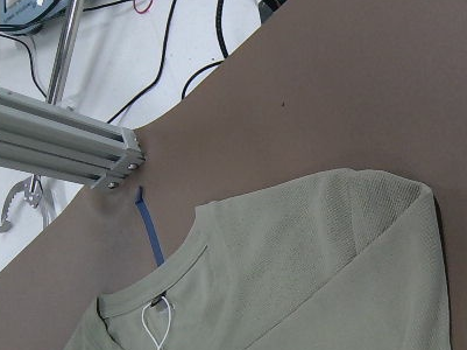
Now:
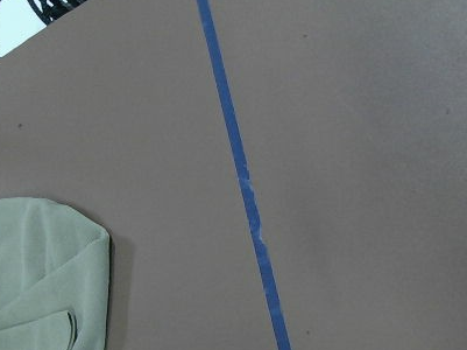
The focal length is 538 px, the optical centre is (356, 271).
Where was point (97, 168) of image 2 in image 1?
[397, 121]
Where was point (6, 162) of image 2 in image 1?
[276, 146]
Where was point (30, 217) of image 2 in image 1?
[326, 192]
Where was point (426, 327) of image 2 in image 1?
out of view
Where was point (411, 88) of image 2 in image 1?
out of view
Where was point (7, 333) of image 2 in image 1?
[317, 326]
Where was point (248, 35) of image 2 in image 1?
out of view
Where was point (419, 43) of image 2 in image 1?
out of view
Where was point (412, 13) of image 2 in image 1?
out of view
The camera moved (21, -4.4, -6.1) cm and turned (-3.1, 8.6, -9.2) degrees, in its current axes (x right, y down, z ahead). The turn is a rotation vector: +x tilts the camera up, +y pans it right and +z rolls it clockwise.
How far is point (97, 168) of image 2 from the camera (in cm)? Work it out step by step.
Match in image 1: (397, 121)
Lens distortion: small
Corrected for the turn = (397, 121) rotated by (3.1, -8.6, 9.2) degrees = (343, 92)
Parallax in x = 343 - 97 = 246 px
Pixels from centre = 343 - 356 = -13 px
Depth = (focal length * move right - pixels from centre * move ahead) / parallax = (538 * 21 - (-13) * (-6.1)) / 246 = (11298 - 79.3) / 246 = 11218.7 / 246 = 45.6 cm
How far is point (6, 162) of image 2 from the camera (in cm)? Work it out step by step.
Match in image 1: (276, 146)
Lens distortion: small
Corrected for the turn = (276, 146) rotated by (3.1, -8.6, 9.2) degrees = (214, 92)
Parallax in x = 214 - 6 = 208 px
Pixels from centre = 214 - 356 = -142 px
Depth = (focal length * move right - pixels from centre * move ahead) / parallax = (538 * 21 - (-142) * (-6.1)) / 208 = (11298 - 866.2) / 208 = 10431.8 / 208 = 50.2 cm
